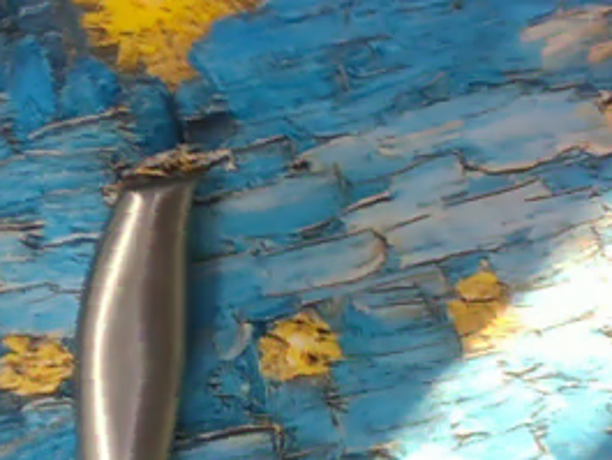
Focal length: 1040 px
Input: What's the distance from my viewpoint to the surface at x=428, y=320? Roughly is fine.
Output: Somewhere near 32 cm.
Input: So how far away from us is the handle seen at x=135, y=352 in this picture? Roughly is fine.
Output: I'd estimate 29 cm.
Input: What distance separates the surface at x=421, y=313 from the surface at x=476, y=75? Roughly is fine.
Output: approx 7 cm
